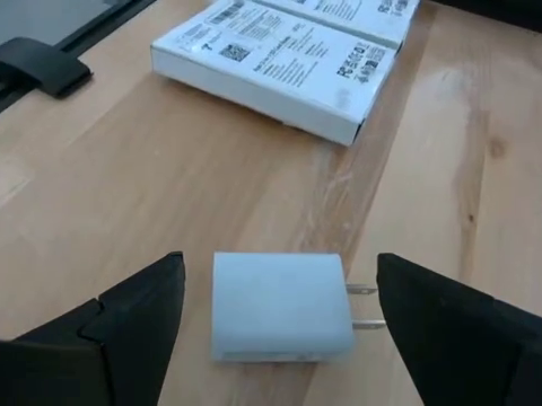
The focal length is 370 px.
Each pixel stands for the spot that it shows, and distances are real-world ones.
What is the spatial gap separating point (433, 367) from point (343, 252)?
0.250 ft

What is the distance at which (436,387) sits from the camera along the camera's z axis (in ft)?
0.27

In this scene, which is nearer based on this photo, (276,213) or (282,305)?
(282,305)

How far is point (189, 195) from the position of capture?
0.529 feet

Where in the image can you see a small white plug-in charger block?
(283,305)

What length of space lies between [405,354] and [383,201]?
0.09m

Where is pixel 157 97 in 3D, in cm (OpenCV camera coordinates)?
(-6.2, -5.7, 19.5)

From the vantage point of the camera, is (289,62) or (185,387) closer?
(185,387)

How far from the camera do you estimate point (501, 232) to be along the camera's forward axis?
0.572 feet

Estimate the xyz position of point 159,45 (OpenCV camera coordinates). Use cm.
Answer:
(-5.8, -8.2, 18.7)

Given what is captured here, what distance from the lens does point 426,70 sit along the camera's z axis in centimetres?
24.5

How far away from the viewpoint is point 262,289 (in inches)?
4.63

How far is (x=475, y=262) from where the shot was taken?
6.43 inches

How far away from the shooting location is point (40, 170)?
0.16 meters

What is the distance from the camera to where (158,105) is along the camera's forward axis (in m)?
0.19

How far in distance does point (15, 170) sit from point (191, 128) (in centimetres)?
8.3

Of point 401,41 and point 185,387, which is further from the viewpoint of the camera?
point 401,41
